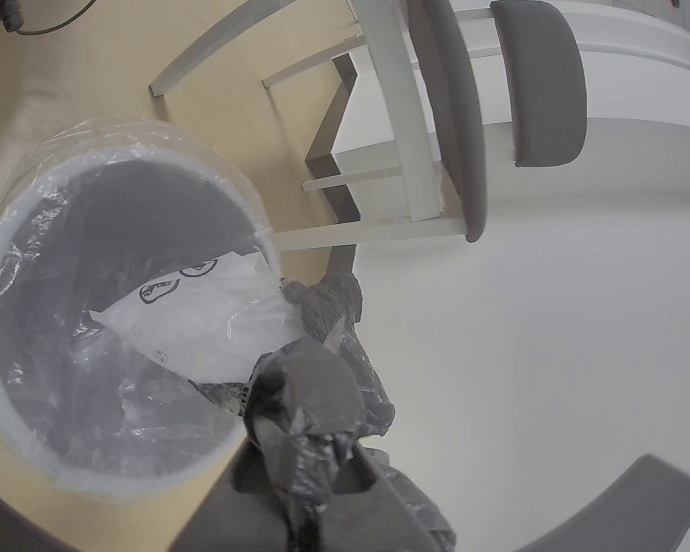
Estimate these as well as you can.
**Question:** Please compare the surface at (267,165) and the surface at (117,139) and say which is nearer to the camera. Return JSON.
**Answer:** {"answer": "surface at (117,139)"}

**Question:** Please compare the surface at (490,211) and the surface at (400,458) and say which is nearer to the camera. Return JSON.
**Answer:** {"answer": "surface at (400,458)"}

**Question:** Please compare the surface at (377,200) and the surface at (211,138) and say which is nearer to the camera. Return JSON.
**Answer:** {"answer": "surface at (211,138)"}

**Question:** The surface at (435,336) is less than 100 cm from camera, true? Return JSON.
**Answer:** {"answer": true}

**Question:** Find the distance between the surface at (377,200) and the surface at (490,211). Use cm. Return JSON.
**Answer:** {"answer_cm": 38.5}

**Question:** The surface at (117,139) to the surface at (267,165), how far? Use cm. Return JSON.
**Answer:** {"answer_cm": 53.5}

